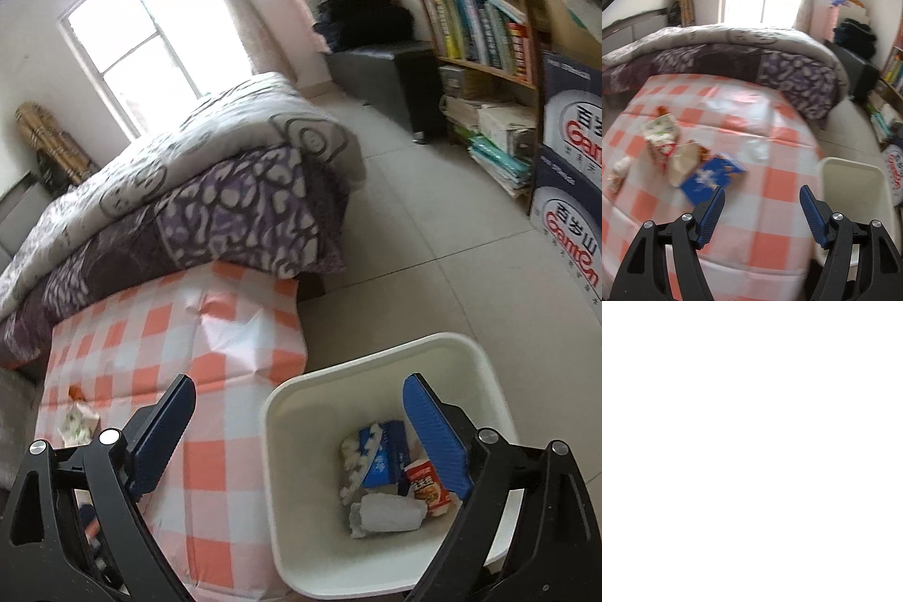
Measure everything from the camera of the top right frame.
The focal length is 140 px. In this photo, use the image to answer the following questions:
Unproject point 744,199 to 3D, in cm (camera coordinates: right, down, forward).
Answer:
(-1.4, 7.7, 21.6)

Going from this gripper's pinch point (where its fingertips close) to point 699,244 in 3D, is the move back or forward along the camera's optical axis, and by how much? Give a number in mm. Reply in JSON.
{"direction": "back", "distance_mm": 69}

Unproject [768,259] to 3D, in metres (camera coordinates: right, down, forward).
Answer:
(0.020, 0.156, 0.161)

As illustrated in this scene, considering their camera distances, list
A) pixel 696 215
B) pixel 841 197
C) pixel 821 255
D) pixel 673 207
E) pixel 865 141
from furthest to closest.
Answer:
1. pixel 865 141
2. pixel 841 197
3. pixel 673 207
4. pixel 821 255
5. pixel 696 215

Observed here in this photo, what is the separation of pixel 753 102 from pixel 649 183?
0.311 m

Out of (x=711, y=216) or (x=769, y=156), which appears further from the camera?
(x=769, y=156)

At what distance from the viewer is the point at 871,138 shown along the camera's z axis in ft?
2.358

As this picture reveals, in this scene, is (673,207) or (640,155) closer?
(673,207)

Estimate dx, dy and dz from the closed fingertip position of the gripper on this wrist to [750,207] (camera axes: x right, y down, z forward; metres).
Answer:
(-0.013, 0.050, 0.079)

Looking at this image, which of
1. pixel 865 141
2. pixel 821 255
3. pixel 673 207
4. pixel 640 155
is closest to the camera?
pixel 821 255

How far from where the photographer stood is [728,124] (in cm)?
30.7

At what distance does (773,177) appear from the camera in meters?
0.239

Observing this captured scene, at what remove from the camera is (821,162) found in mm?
261

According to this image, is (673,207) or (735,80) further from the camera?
(735,80)

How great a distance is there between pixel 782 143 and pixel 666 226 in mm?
255

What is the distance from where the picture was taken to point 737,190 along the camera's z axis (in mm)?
224

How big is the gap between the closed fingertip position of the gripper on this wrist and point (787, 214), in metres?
0.108

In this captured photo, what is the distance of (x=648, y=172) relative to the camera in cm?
22.8

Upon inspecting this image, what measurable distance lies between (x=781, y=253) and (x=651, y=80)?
2.388 ft

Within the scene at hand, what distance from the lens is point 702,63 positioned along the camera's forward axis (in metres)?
0.441

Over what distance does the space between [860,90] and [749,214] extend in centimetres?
123.5

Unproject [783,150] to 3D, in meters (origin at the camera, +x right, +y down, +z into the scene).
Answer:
(0.060, 0.000, 0.275)

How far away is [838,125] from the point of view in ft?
2.462

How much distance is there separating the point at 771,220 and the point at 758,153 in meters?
0.123

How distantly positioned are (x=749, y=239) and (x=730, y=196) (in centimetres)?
7.4

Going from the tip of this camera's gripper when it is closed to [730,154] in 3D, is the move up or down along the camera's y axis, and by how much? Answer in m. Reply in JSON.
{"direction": "up", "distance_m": 0.031}

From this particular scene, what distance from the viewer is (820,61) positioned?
0.419 meters
